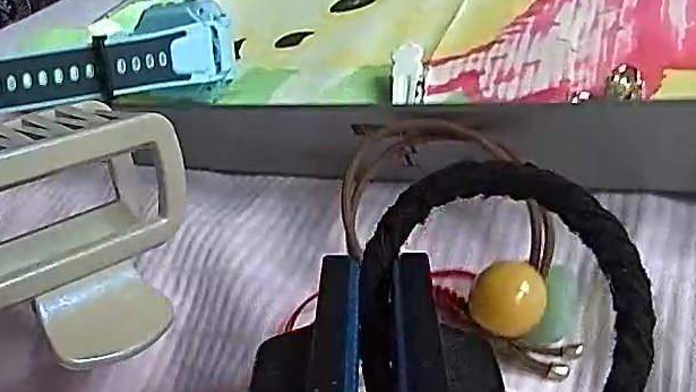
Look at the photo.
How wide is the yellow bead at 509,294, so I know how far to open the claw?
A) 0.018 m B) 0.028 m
A
